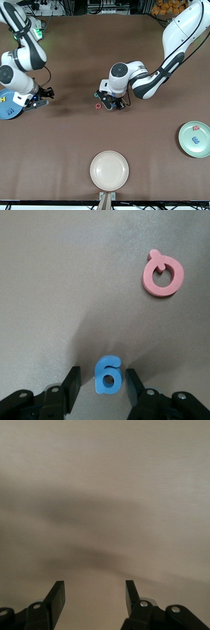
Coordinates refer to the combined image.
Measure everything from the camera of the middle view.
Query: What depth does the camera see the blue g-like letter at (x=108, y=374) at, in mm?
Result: 147 millimetres.
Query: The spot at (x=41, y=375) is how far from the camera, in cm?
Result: 16.2 centimetres.
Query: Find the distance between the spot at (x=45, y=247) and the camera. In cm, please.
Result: 15.3 centimetres.
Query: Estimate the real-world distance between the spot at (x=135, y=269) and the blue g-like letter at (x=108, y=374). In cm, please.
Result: 9.4 centimetres.
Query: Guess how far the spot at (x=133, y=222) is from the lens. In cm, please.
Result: 14.2 centimetres.
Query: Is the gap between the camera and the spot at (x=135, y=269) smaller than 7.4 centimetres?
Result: Nope.
